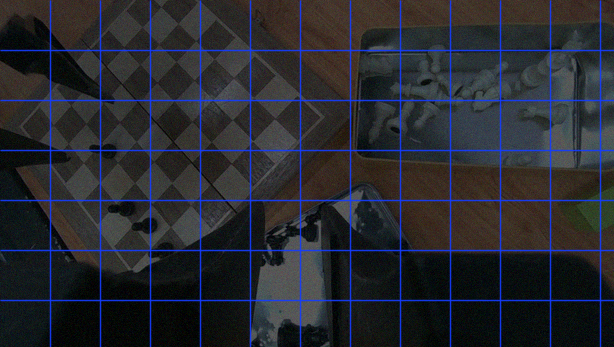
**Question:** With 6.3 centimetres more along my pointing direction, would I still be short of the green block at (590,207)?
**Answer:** no

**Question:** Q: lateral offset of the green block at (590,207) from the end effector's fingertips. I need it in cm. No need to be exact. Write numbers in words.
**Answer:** twenty-three centimetres right

